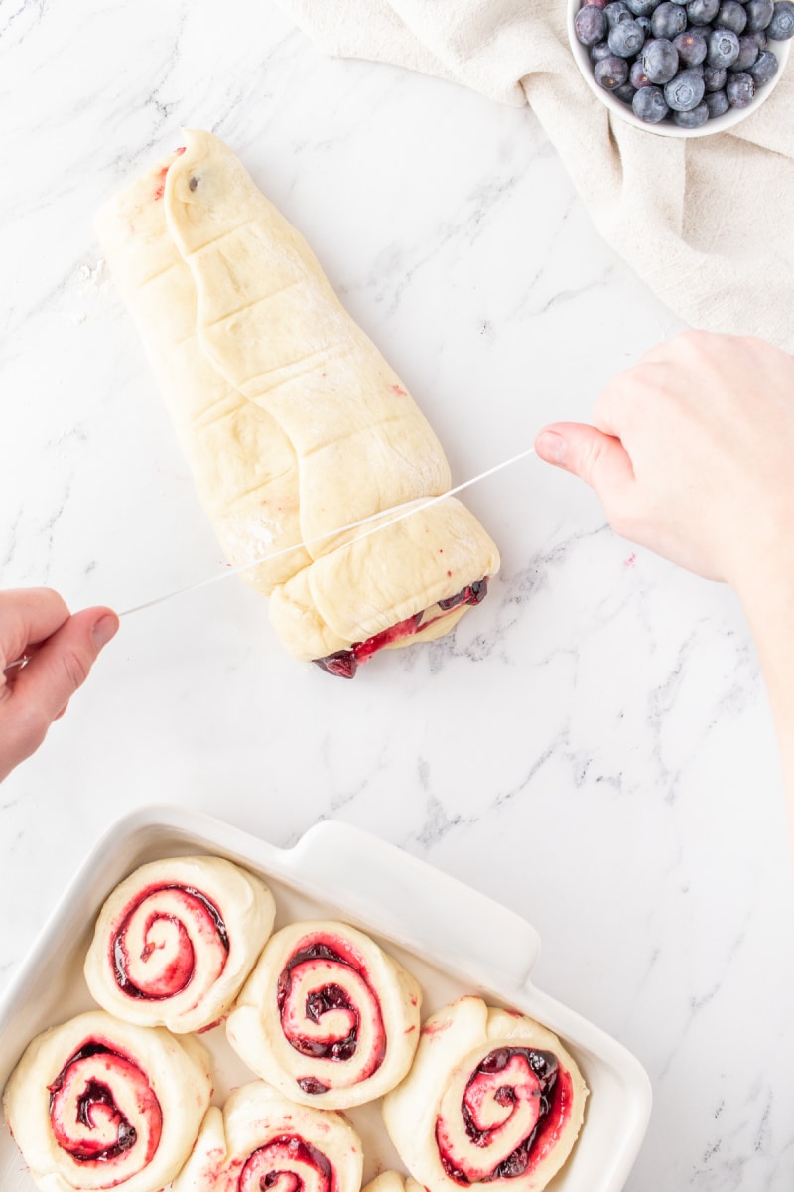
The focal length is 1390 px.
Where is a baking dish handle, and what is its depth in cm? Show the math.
Pixel: (419, 904)
Opposite edges: (300, 839), (531, 968)
Size in pixels = √((531 − 300)² + (968 − 839)²) = 265 px
Actual size ≈ 10.5 cm
Distance from the camera = focal length × actual size ÷ size in pixels = 1390 × 10.5 ÷ 265 = 55.1 cm
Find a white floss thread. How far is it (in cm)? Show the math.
Pixel: (332, 532)
Opposite edges: (121, 615), (532, 454)
Size in pixels = √((532 − 121)² + (615 − 454)²) = 441 px
Actual size ≈ 18.6 cm
Distance from the camera = focal length × actual size ÷ size in pixels = 1390 × 18.6 ÷ 441 = 58.6 cm
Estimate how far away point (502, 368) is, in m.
0.643
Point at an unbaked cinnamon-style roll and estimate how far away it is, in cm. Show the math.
Pixel: (292, 416)
Opposite edges: (154, 168), (416, 640)
Size in pixels = √((416 − 154)² + (640 − 168)²) = 540 px
Actual size ≈ 23.0 cm
Distance from the camera = focal length × actual size ÷ size in pixels = 1390 × 23.0 ÷ 540 = 59.2 cm
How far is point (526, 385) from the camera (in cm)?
64.3
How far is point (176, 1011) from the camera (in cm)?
57.7
